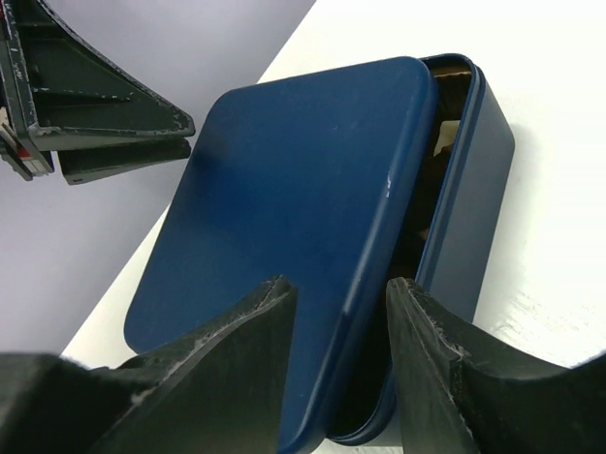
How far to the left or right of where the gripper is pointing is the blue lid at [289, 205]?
Left 2.4 cm.
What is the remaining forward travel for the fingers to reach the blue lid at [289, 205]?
5.5 cm.
